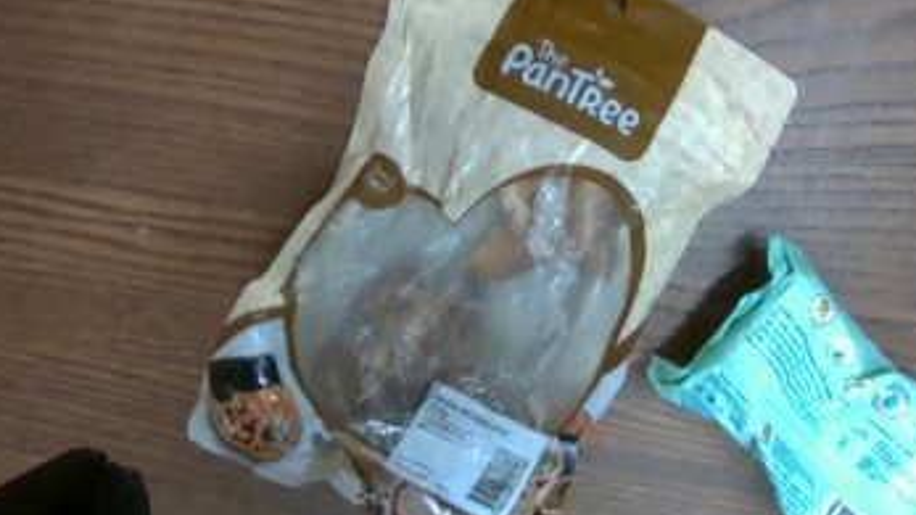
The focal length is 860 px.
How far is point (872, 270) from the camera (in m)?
0.34
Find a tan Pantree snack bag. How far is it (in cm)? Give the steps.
Position in the image: (571, 117)
Opposite edges: (339, 175), (636, 325)
Size in pixels = √((636 − 339)² + (325 − 175)²) = 333 px
Physical size ≈ 12.7 cm
Depth = focal length × physical size / size in pixels = 860 × 12.7 / 333 = 32.8 cm
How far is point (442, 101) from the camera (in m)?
0.31
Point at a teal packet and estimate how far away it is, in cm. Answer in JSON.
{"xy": [864, 447], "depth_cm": 31.0}
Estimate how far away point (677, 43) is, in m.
0.32
